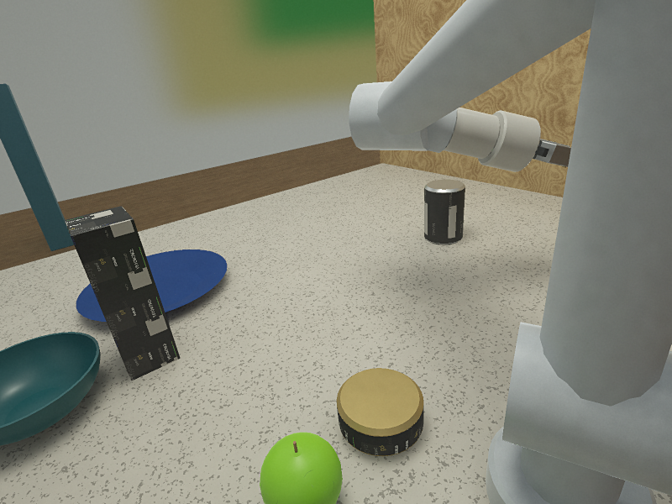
- Is the point at x=422, y=492 less than 6 inches away from where the picture was taken?
- nope
- the depth at the box at x=124, y=288?
- 17.5 inches
- At what distance from the camera does the can at x=443, y=212 appear?
- 28.2 inches
